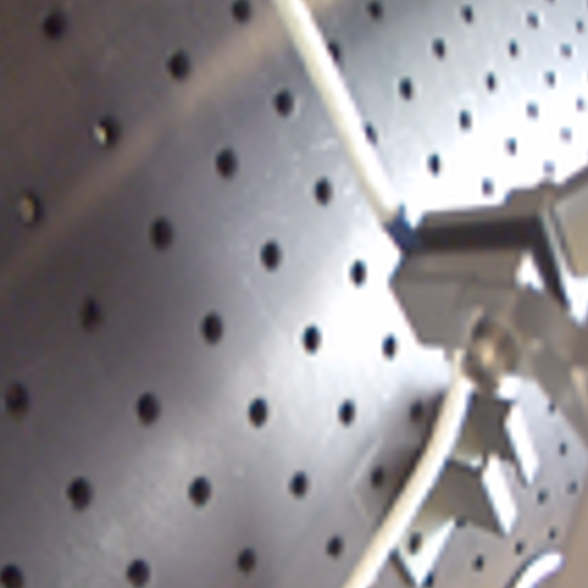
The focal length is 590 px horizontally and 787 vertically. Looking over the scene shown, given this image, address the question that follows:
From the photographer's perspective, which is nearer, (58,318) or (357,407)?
(58,318)

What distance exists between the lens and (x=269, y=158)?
166 mm

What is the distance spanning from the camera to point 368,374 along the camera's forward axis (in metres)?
0.19

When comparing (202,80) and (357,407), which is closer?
(202,80)

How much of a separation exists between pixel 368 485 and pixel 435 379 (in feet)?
0.14

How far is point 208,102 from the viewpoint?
0.15m

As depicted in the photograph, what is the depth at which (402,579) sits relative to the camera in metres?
0.21

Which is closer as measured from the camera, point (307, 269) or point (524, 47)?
point (307, 269)

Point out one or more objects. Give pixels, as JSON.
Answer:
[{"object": "cable", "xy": [324, 69]}]

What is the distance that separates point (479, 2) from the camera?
22.5cm

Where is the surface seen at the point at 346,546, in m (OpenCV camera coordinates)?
(0.018, 0.064, 0.190)

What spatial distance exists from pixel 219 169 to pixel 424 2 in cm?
9.6

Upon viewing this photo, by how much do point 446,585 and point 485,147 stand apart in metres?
0.14

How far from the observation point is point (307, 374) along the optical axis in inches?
6.98

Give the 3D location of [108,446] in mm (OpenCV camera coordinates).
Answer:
(-47, 29, 141)

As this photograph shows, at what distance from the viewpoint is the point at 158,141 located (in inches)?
5.75

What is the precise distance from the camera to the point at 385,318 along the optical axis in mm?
196

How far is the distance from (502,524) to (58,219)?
0.545ft
